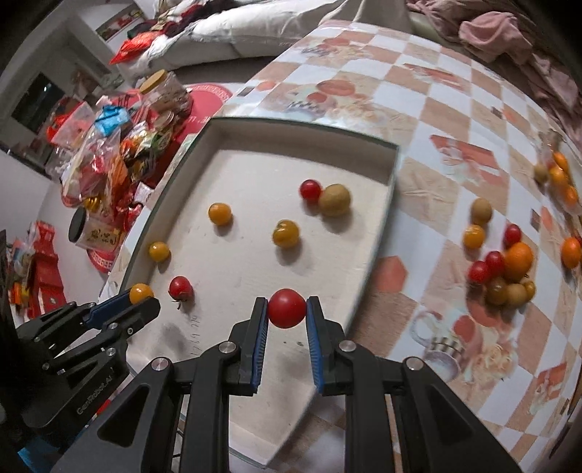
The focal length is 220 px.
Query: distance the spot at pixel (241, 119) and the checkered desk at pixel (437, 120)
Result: 23.1 centimetres
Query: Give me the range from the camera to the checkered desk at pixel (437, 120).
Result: 19.0 centimetres
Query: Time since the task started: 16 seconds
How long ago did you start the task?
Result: 16 seconds ago
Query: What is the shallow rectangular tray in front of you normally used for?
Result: Holding or carrying items
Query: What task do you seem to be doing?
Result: Moving small round fruits between the table and the tray.
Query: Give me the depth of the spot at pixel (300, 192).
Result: 18.6 centimetres
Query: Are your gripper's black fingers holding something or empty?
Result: Holding something
